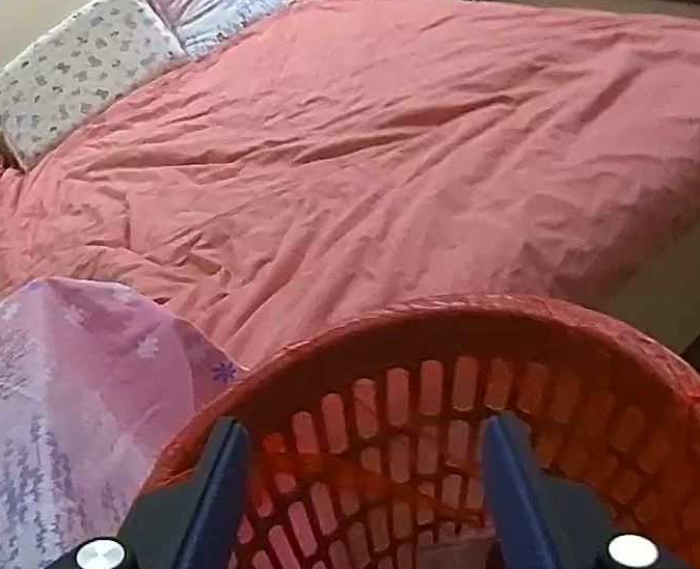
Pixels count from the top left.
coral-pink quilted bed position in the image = 423,128
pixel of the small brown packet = no small brown packet in view
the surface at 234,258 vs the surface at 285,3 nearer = surface at 234,258
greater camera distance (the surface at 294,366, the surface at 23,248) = surface at 23,248
